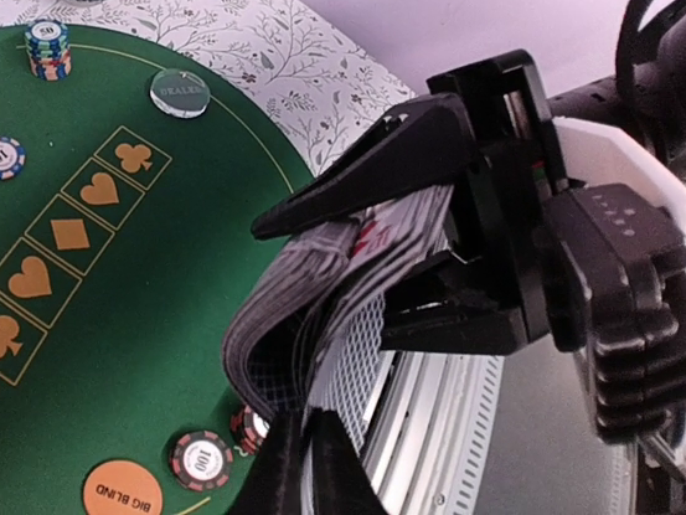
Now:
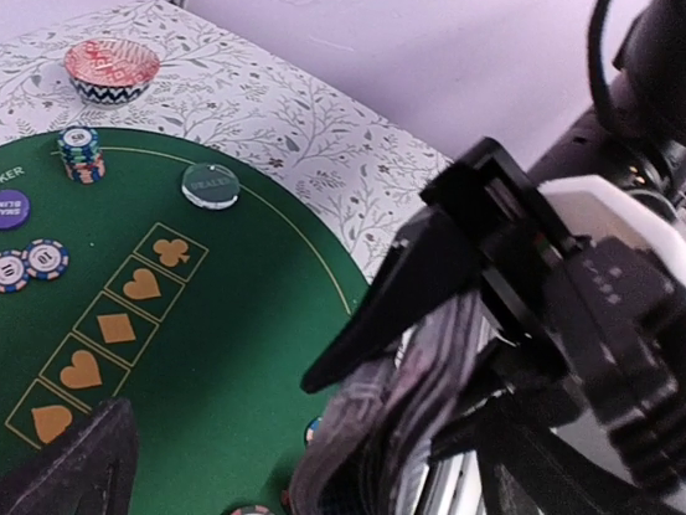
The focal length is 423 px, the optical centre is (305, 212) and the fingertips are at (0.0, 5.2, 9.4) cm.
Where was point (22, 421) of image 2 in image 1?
out of view
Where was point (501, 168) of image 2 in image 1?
[527, 82]
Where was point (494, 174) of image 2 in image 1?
[516, 86]
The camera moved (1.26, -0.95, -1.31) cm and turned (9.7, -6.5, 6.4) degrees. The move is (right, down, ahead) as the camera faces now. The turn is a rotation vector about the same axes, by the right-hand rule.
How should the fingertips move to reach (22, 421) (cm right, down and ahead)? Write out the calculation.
Same point in image 1: out of view, so can't triangulate
Depth ≈ 21.7 cm
Right of the camera ≈ -19.0 cm
Down from the camera ≈ 14.1 cm
From the fingertips = (right, down, depth) − fingertips = (-19.0, 14.1, 21.7) − (0.0, 5.2, 9.4) = (-19.0, 8.9, 12.3) cm
Between the fingers? no
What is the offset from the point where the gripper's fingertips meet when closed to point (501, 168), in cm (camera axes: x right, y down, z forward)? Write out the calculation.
Same point in image 1: (527, 82)
Lens distortion: too large to triangulate
Depth ≈ 11.8 cm
Right of the camera ≈ 5.9 cm
Down from the camera ≈ -1.3 cm
From the fingertips = (right, down, depth) − fingertips = (5.9, -1.3, 11.8) − (0.0, 5.2, 9.4) = (5.9, -6.5, 2.4) cm
Between the fingers? no
